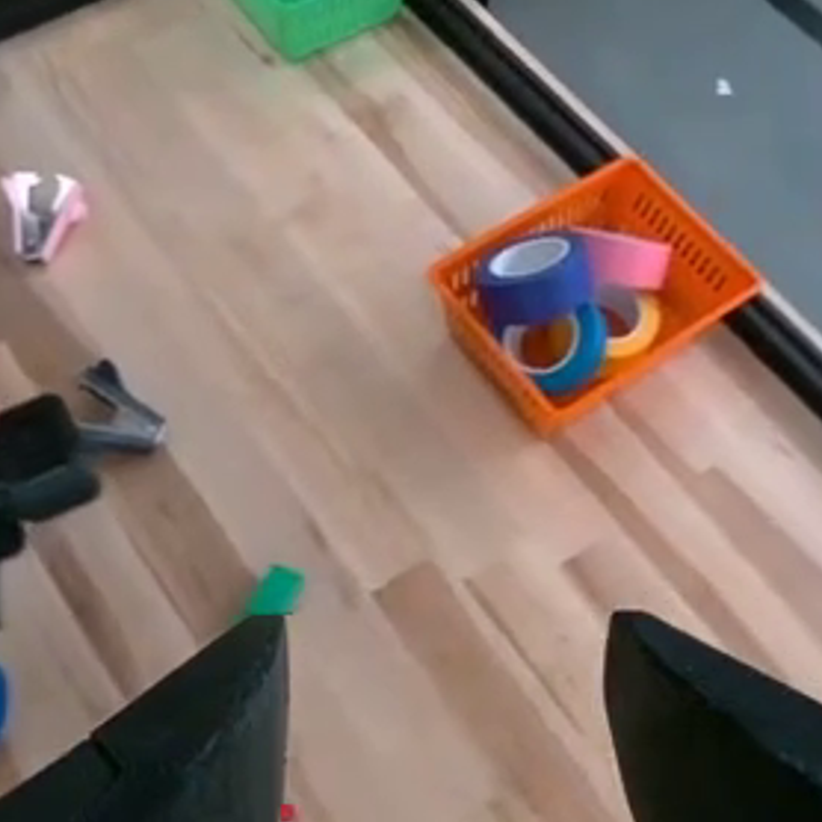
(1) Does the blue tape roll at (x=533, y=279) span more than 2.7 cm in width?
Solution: yes
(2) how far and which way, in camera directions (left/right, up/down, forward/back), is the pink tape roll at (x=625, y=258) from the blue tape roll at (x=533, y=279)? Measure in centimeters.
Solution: right: 5.8 cm, up: 2.0 cm, forward: 4.0 cm
